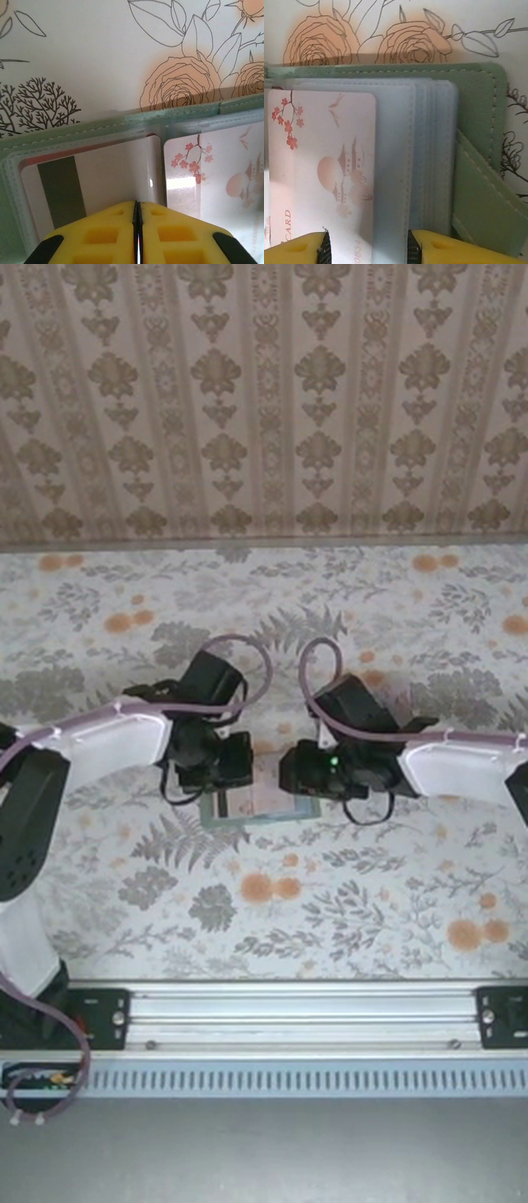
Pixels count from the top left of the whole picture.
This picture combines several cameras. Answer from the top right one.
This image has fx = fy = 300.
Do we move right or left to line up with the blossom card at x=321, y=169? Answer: left
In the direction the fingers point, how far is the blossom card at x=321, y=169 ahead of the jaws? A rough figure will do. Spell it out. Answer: two centimetres
